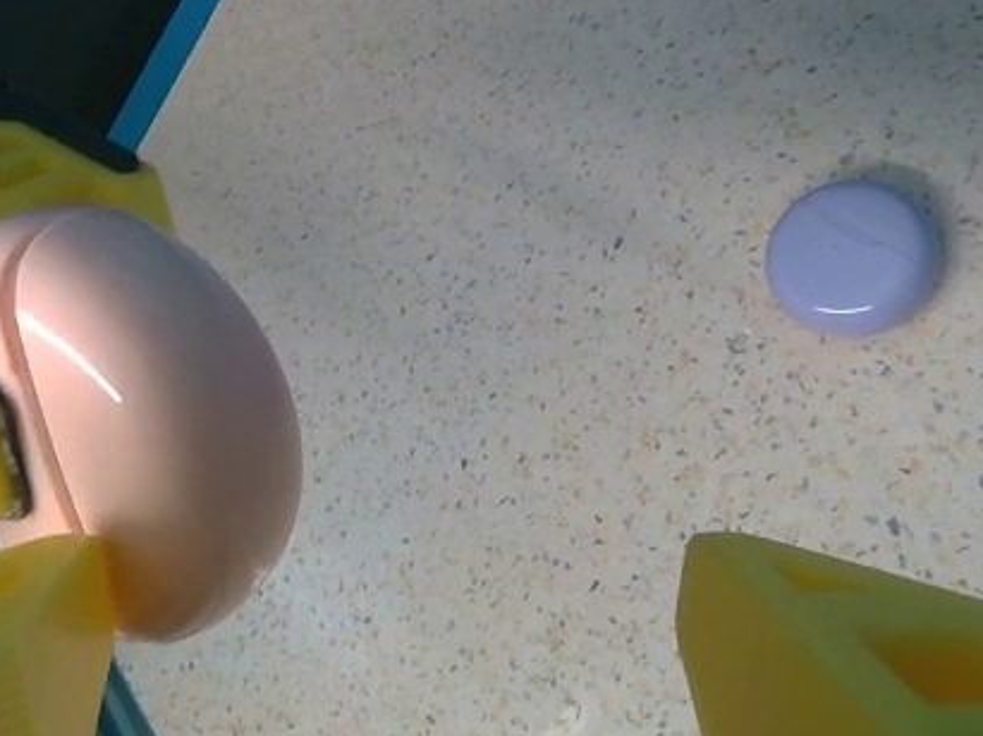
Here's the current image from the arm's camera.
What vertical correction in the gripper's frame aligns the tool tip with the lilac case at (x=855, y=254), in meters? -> 0.057 m down
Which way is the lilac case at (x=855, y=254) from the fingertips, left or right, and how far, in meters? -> 0.139 m right
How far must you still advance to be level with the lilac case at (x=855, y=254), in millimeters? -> 178 mm
